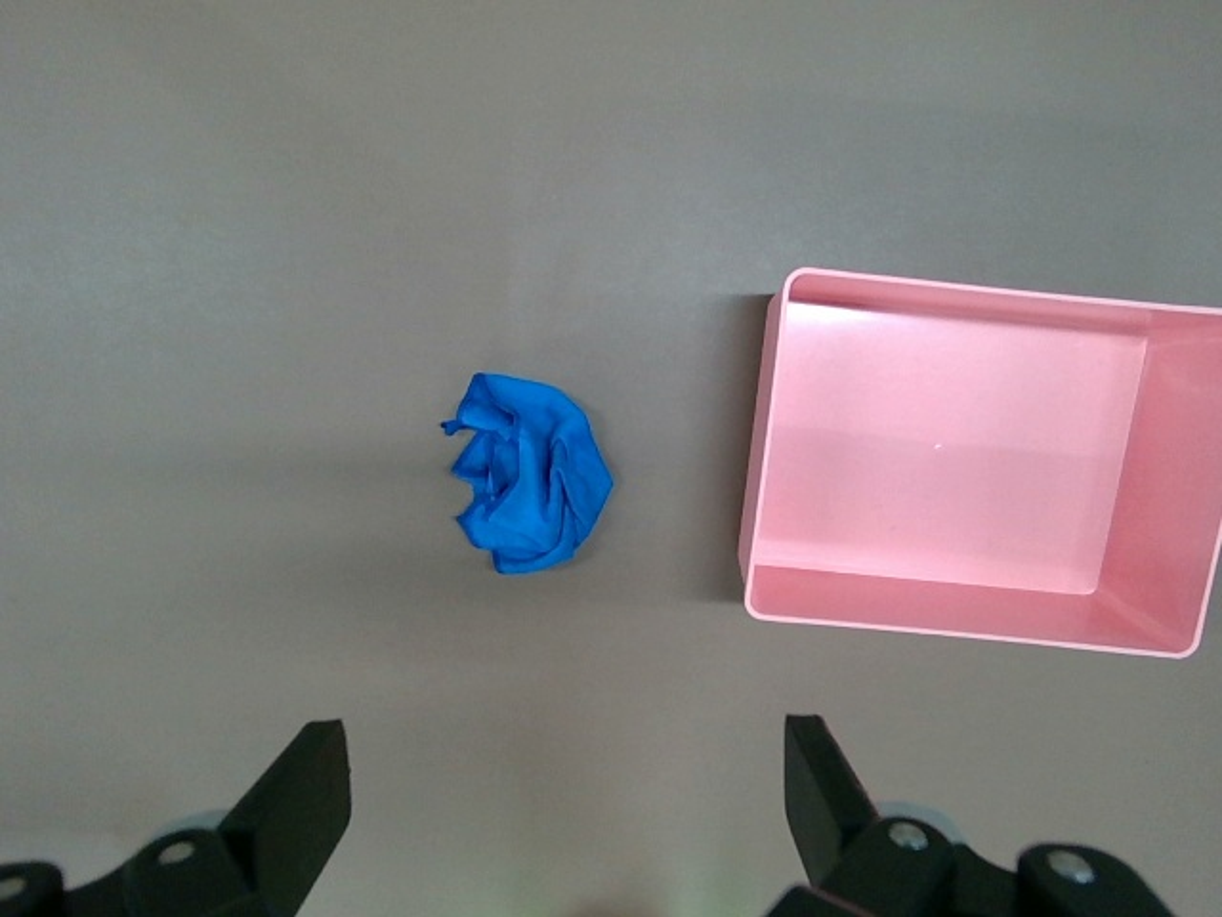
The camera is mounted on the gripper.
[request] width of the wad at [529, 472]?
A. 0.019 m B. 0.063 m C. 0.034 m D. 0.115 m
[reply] D.
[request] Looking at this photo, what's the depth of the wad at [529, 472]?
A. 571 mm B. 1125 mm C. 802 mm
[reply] A.
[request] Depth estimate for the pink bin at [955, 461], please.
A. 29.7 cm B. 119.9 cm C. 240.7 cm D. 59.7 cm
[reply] D.
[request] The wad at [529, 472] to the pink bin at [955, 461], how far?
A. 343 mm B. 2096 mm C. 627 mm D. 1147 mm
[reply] A.
